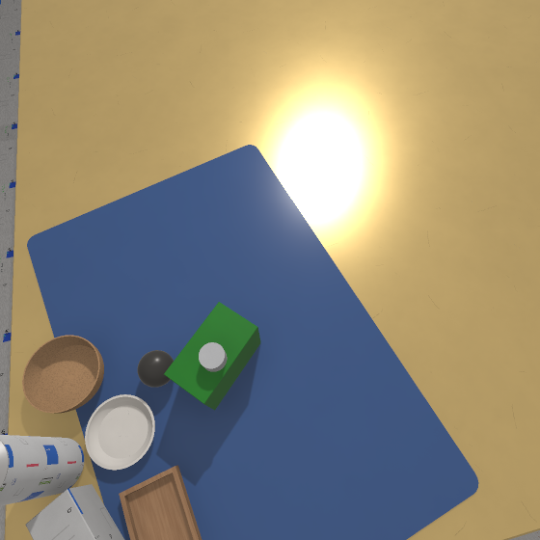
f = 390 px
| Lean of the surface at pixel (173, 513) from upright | 90 degrees |
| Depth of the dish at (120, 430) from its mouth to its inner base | 1 cm |
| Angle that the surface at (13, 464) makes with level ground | 90 degrees |
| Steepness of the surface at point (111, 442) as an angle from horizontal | 0 degrees |
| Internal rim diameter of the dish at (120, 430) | 7 cm |
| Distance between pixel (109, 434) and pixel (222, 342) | 16 cm |
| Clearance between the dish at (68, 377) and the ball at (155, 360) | 4 cm |
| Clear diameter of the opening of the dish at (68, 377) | 8 cm |
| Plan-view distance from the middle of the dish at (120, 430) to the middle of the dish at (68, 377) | 9 cm |
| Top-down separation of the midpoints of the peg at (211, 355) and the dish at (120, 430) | 12 cm |
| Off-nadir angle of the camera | 25 degrees |
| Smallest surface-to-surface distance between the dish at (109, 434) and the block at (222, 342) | 4 cm |
